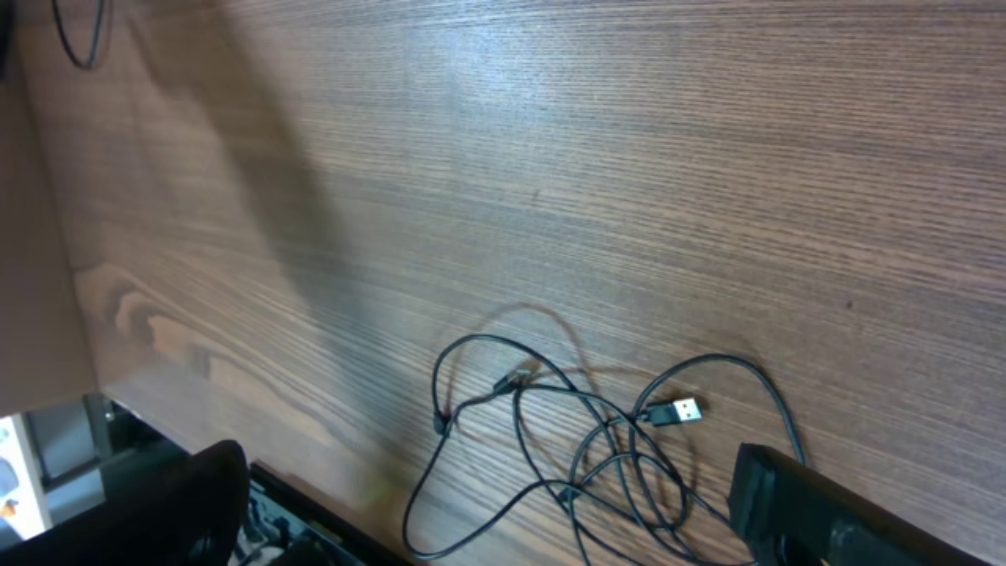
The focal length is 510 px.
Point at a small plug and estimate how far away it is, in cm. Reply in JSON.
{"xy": [662, 414], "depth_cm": 29.4}
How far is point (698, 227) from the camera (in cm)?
26.2
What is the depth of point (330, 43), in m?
0.358
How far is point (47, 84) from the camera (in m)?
0.601
